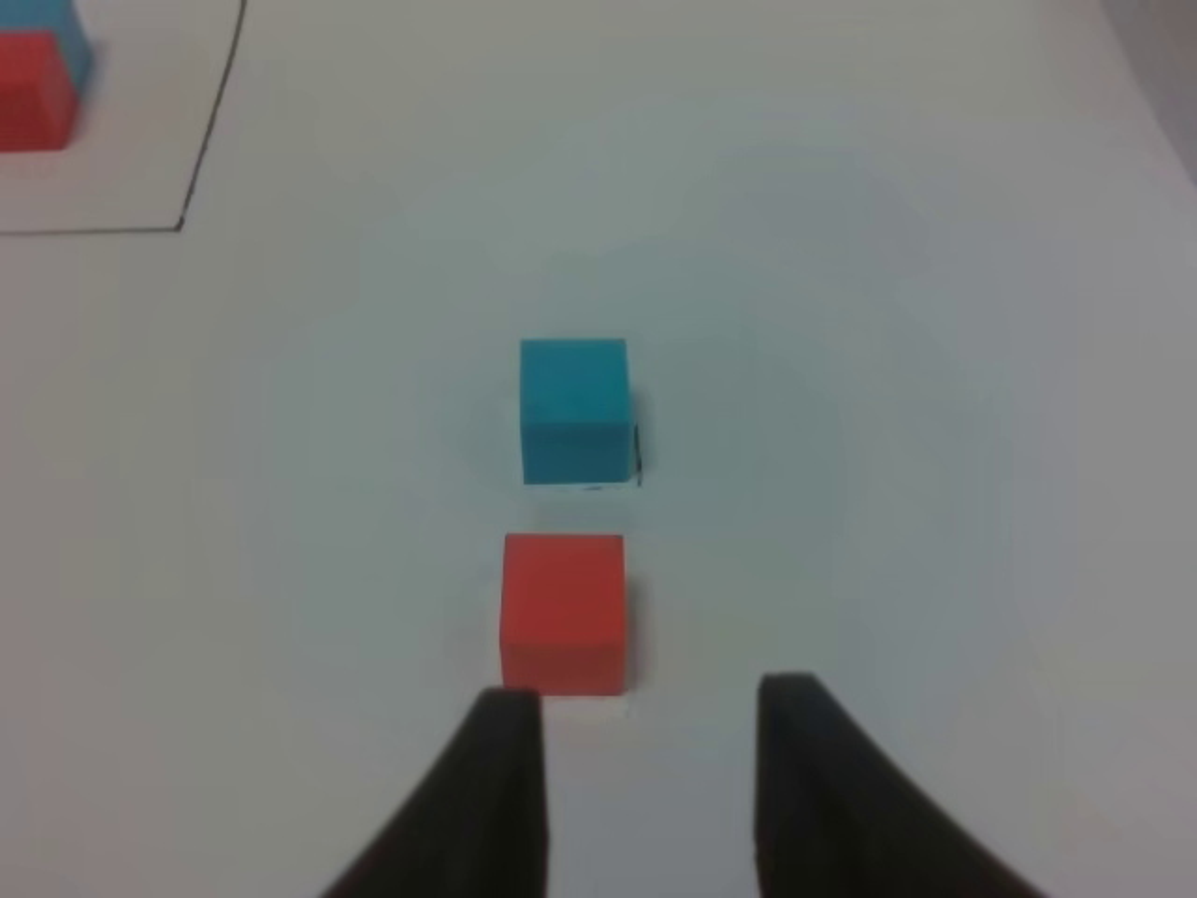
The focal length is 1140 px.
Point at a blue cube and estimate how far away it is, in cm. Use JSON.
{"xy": [575, 410], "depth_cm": 41.4}
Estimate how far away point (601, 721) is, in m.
0.377
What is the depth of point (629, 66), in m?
0.610
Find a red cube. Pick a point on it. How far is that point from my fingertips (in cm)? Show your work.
Where the fingertips would meet: pixel (626, 734), depth ≈ 12.0 cm
Red cube: pixel (563, 610), depth ≈ 36.4 cm
Ahead = object depth - fingertip depth = 36.4 - 12.0 = 24.4 cm
Right of the fingertips ≈ -1.5 cm
Down from the fingertips ≈ 2.1 cm
Total distance = √(ahead² + right² + down²) = √(24.4² + (-1.5)² + 2.1²) = 24.5 cm
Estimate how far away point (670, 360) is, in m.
0.480
